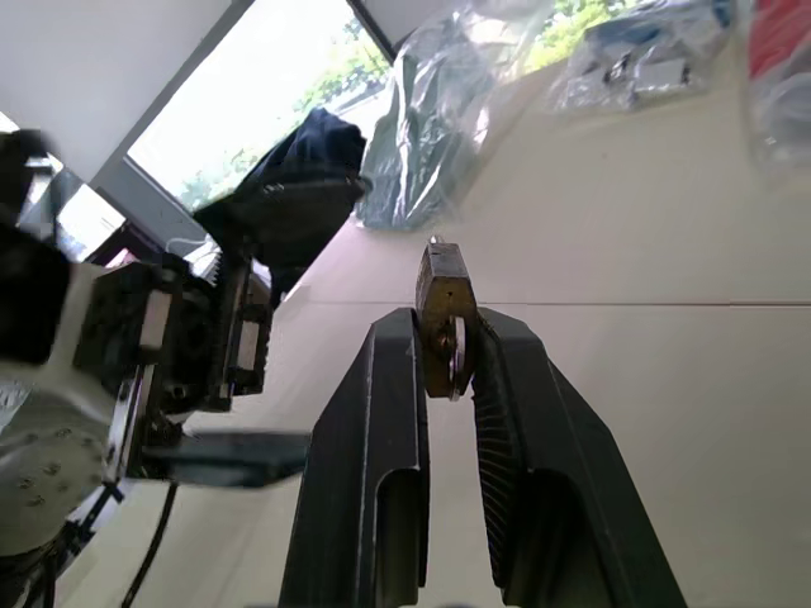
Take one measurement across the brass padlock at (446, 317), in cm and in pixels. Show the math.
Real size: about 1.1 cm
Endpoints: (417, 322), (478, 313)
Size in the image = sqrt((478 - 417)^2 + (322 - 313)^2) = 62 px
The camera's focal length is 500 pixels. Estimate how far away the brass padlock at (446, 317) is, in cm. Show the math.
Depth = focal length * real size / size in the image = 500 * 1.1 / 62 = 8.9 cm
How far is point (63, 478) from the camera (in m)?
0.204
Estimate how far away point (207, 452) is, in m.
0.141
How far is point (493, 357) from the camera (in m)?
0.078
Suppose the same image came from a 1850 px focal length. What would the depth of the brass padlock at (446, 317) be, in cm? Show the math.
Depth = focal length * real size / size in the image = 1850 * 1.1 / 62 = 32.8 cm
